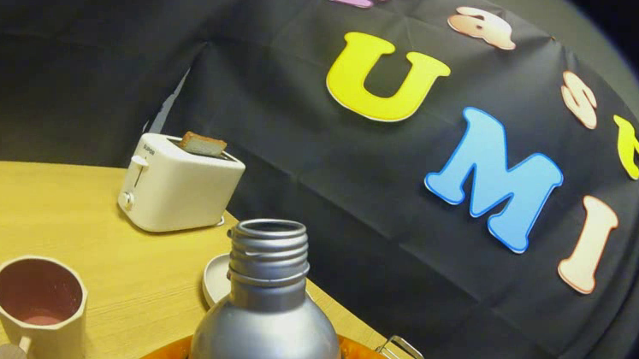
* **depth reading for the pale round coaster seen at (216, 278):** 372 mm
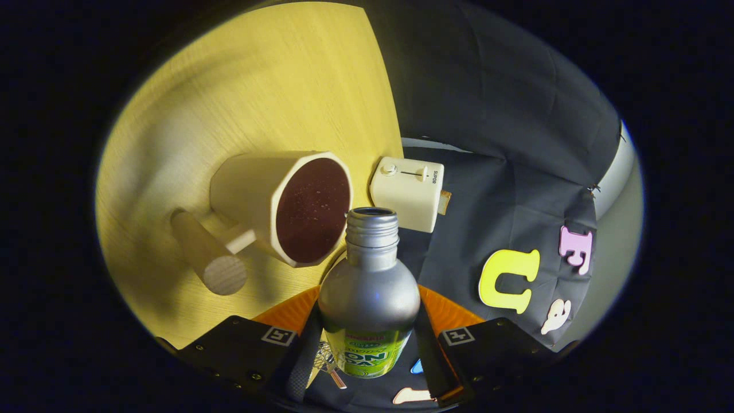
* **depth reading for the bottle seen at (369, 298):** 89 mm
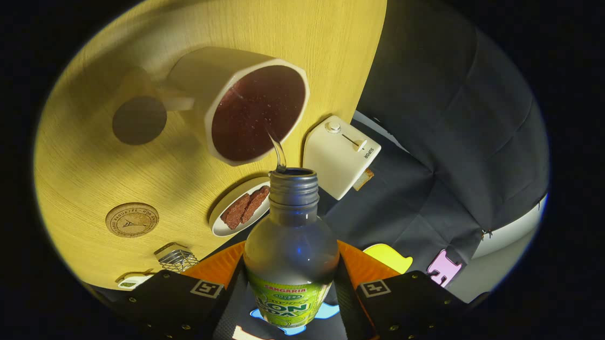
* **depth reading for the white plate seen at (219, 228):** 361 mm
